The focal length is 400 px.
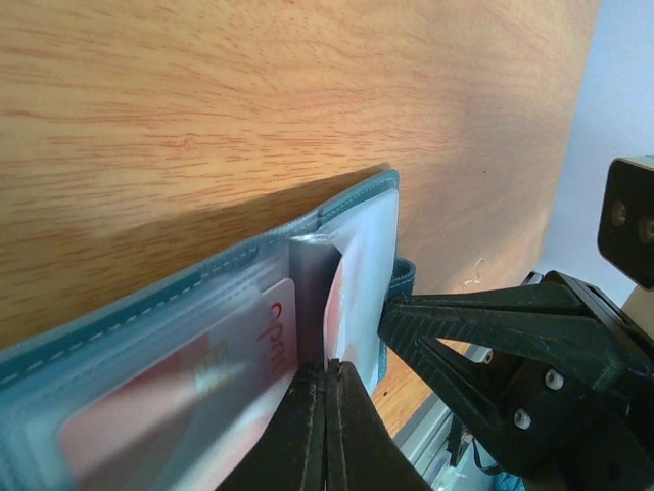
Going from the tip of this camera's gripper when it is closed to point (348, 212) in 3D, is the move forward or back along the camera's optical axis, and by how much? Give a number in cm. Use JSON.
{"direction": "forward", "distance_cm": 3.2}

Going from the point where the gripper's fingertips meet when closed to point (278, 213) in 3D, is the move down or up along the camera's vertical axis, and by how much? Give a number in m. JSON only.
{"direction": "up", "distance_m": 0.042}

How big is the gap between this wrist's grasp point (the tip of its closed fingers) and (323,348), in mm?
22

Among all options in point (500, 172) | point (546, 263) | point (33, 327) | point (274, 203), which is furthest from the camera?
point (546, 263)

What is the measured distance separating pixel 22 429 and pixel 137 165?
49 millimetres

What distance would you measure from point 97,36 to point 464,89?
0.18 metres

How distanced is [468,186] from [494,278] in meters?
0.16

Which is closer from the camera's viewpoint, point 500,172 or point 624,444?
point 624,444

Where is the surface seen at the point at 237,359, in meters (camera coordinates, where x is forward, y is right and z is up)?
(0.100, -0.022, -0.029)

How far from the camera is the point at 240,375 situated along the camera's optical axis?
102 mm

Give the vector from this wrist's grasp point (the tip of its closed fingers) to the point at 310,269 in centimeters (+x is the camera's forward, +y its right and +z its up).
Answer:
(1.7, -0.4, 2.6)

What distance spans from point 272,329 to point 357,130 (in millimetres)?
72

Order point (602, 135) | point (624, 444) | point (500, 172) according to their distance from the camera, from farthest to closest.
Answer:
1. point (602, 135)
2. point (500, 172)
3. point (624, 444)

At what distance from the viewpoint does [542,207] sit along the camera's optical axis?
50.4cm

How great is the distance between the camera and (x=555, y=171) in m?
0.53

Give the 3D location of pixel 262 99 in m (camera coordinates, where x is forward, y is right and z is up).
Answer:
(0.099, -0.015, 0.035)

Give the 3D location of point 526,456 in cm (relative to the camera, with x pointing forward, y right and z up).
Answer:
(14.9, 7.7, -8.1)

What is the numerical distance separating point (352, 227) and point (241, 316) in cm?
4.6

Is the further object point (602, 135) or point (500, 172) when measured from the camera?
point (602, 135)

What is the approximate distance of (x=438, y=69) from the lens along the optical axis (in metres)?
0.17

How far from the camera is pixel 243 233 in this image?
10.5cm

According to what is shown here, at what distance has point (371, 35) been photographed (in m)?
0.13

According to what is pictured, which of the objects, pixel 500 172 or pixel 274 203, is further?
pixel 500 172

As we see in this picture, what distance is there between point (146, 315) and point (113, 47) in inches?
1.98

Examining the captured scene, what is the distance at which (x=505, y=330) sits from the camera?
141 mm

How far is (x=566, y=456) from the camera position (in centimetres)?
14.6

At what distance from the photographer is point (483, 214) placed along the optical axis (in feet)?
0.94
